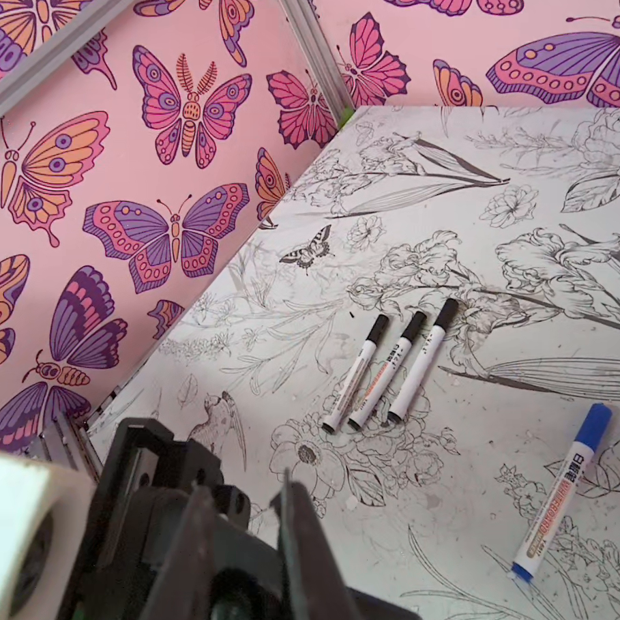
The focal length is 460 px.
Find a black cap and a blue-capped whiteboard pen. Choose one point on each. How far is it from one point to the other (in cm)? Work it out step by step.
Black cap: pixel (451, 308), depth ≈ 48.1 cm
Blue-capped whiteboard pen: pixel (582, 451), depth ≈ 34.2 cm
Offset across the image ≈ 9.1 cm
Depth offset = 48.1 - 34.2 = 13.9 cm
Distance = √(offset across the image² + depth offset²) = √(9.1² + 13.9²) = 16.6 cm
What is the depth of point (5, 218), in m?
0.634
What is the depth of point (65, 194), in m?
0.670
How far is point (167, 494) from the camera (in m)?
0.145
